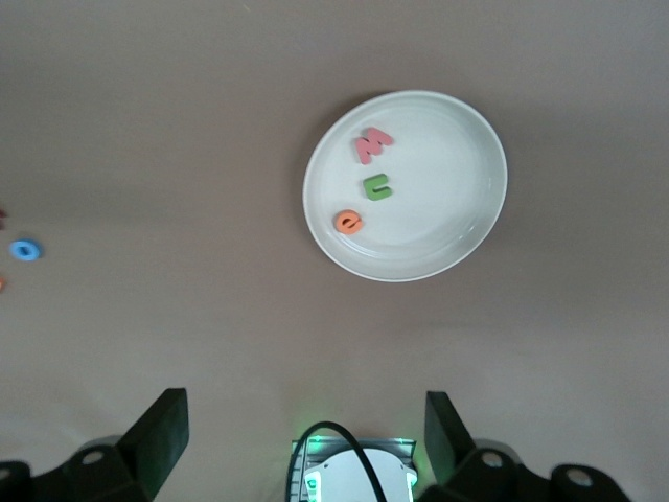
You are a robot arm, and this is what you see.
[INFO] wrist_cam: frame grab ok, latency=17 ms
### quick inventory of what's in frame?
plate, colorful foam letters, gripper, cable, tabletop

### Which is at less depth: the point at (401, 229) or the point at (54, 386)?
the point at (401, 229)

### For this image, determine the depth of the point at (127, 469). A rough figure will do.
11cm

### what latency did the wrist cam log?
The log shows a latency of 17 ms.

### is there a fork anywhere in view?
No, there's no fork in view.

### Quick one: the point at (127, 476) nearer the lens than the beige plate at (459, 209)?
yes

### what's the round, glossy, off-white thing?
a plate

